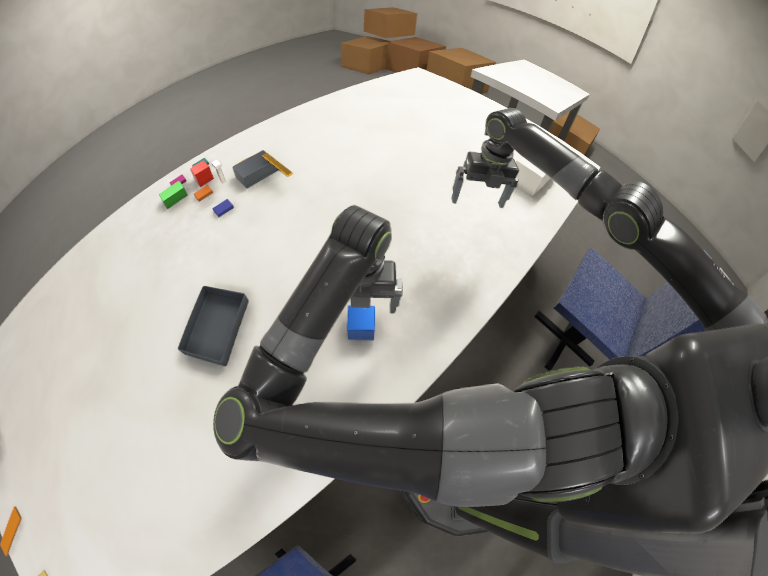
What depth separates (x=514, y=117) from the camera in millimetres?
493

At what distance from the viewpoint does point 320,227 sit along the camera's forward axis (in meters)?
0.876

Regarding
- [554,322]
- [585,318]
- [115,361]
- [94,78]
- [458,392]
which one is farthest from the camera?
[94,78]

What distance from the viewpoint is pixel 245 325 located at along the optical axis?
2.329 feet

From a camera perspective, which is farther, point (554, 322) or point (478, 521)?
point (554, 322)

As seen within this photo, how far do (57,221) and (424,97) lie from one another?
3375 millimetres

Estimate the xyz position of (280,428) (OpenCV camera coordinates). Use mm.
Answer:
(-107, 145, 292)

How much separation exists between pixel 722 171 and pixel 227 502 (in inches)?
174.16

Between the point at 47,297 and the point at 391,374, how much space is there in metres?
1.249

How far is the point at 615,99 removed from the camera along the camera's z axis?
2356mm

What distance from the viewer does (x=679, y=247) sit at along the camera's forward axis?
1.063ft

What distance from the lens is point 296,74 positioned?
3.107 meters

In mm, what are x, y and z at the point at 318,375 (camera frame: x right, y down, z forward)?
(-144, 192, 664)

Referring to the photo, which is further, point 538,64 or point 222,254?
point 538,64

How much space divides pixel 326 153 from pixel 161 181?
0.667 meters

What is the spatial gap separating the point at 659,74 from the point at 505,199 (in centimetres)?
334.3

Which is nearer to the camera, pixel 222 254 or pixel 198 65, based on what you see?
pixel 222 254

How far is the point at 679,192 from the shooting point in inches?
92.45

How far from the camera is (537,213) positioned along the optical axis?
3.208ft

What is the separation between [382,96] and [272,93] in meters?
2.241

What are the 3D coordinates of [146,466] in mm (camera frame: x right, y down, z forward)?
(-551, 414, 503)

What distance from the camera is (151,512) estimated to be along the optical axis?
0.448m

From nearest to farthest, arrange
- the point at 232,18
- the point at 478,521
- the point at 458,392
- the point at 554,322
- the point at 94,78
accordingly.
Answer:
the point at 458,392 < the point at 478,521 < the point at 554,322 < the point at 94,78 < the point at 232,18
